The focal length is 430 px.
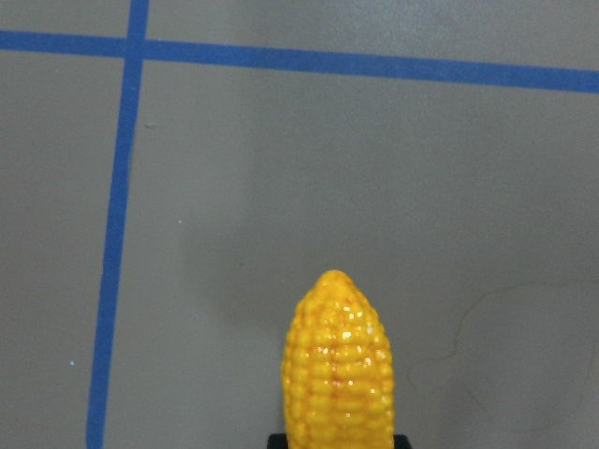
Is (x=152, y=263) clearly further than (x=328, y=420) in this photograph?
Yes

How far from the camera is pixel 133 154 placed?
22.2 centimetres

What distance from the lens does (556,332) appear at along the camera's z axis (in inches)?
7.90

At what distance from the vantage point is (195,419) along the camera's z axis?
220 millimetres

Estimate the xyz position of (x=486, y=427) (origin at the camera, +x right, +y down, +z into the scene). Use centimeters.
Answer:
(8.9, 9.7, 20.5)

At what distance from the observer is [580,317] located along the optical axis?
7.85 inches

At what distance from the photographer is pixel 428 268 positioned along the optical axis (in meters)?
0.207

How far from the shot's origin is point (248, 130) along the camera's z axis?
21.5 centimetres

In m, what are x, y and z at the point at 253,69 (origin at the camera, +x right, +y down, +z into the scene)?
(-0.023, -0.076, 0.214)

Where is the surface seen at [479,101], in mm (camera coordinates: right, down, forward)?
(85, -57, 203)

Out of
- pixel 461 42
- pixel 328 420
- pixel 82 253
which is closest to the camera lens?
pixel 328 420

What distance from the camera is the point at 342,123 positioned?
0.210 metres

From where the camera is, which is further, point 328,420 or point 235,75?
point 235,75

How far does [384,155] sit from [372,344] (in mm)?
100

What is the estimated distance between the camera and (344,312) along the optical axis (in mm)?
144

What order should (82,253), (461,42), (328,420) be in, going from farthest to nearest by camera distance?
(82,253)
(461,42)
(328,420)

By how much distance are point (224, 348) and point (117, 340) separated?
2.24 inches

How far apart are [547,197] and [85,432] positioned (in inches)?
10.22

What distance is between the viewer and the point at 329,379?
0.135 meters

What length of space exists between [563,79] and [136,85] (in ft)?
0.679

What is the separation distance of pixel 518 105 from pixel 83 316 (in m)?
0.240

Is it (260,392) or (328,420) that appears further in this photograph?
(260,392)

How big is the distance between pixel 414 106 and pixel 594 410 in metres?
0.165
